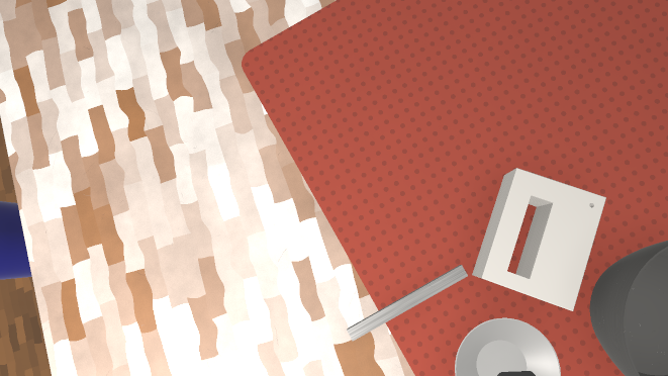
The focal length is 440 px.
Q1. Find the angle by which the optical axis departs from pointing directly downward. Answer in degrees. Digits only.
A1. 10

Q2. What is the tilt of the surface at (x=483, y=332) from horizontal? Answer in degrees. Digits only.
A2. 41

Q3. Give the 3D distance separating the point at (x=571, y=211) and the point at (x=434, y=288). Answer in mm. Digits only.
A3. 139

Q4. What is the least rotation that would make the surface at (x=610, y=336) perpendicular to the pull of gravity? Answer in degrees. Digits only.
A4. 83

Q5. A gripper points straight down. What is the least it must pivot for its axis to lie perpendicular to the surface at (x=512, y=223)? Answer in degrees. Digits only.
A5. 0

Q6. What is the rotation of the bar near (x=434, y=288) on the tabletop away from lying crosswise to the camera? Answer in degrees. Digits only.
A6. 29

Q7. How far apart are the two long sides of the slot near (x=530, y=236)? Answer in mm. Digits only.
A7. 20

